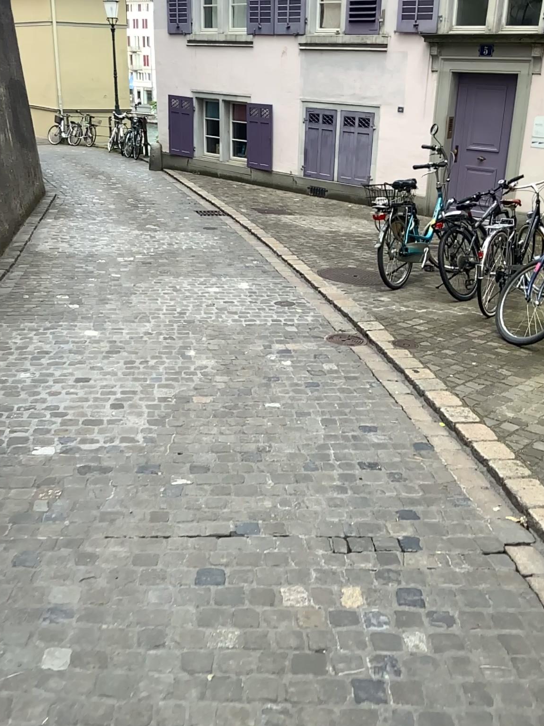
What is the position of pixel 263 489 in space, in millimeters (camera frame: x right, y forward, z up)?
(-36, 3200, -534)

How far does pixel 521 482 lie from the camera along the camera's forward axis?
10.7 ft

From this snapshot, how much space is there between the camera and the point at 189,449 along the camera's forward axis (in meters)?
3.52

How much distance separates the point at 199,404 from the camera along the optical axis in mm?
4059

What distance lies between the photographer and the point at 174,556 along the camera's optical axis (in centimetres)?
268

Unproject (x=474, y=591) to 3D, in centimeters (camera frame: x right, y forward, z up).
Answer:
(69, 256, -78)

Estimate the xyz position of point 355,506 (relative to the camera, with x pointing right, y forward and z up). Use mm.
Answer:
(342, 3095, -591)

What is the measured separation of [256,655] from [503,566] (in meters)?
1.02

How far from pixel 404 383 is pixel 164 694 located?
280cm

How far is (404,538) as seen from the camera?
2.87 m

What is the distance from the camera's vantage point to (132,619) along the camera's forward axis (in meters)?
2.33

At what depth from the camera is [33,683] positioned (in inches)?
80.9

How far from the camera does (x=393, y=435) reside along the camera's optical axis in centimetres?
380

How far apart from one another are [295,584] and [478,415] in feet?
6.09

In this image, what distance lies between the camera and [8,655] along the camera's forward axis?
215cm

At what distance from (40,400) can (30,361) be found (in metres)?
0.59
